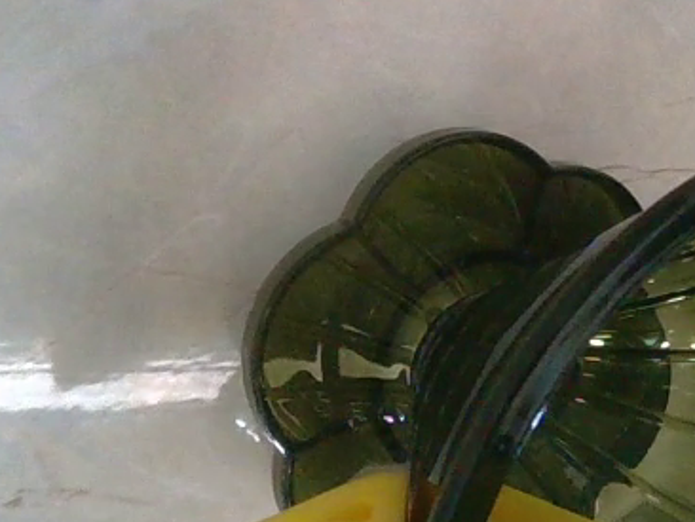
### Need depth of pixel [188, 131] from the camera. Use a full sentence.
Seen from the camera, pixel [188, 131] lies at a depth of 14.2 centimeters.

### Depth to pixel [270, 308], please. Use a full sentence.
Measured from the camera, pixel [270, 308] is 14.2 centimeters away.

### Pixel [158, 21] — depth? Use a full sentence.
The scene depth at pixel [158, 21] is 13.7 centimeters.

### From where this photo was taken, how far away is pixel [145, 234]? Use a full sentence.
Measured from the camera, pixel [145, 234] is 14.5 centimeters away.

### Tell me how far into the scene pixel [166, 247] sits, measured from the camera. Use a full sentence.
The estimated depth of pixel [166, 247] from the camera is 14.7 centimeters.

### Checking: how far is pixel [517, 230] from pixel [188, 131]? Use a full sentence.
Measured in 3D, the distance from pixel [517, 230] to pixel [188, 131] is 6.6 centimeters.

### Find the depth of pixel [382, 150]. Use a full sentence.
Relative to the camera, pixel [382, 150] sits at a depth of 15.2 centimeters.

